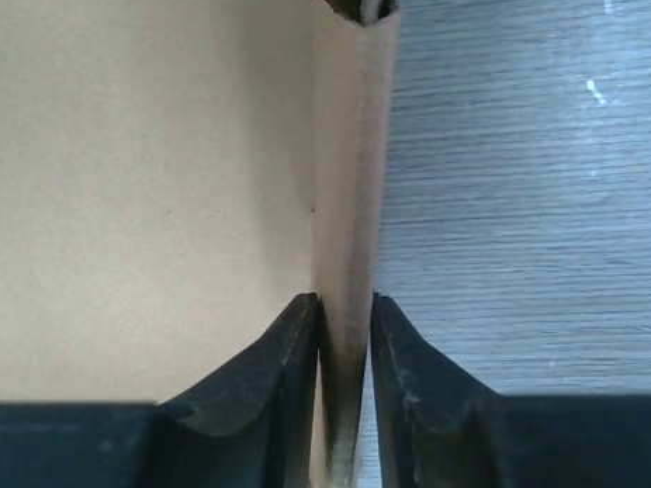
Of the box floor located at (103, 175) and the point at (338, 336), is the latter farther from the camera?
no
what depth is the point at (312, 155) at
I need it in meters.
0.155
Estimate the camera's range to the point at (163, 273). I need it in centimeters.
17.9
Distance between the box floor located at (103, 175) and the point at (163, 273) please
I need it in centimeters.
3.6
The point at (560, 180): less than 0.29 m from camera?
yes
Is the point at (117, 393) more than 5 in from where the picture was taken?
yes
